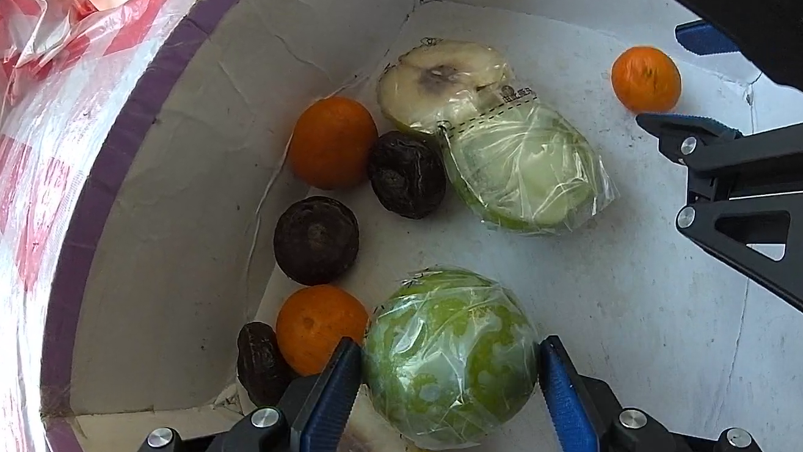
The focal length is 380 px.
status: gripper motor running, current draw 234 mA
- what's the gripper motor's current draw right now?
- 234 mA
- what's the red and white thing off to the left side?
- a checked plastic sheet or bag
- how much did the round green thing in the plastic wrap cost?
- can't tell from the photo, since there's no readable price on it.
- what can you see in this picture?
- a white container with a purple rim holding orange fruits, dark wrinkled fruits and plastic-wrapped green produce, plus black and blue gripper fingers and some red and white checked plastic.
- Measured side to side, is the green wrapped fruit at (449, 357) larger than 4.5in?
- no
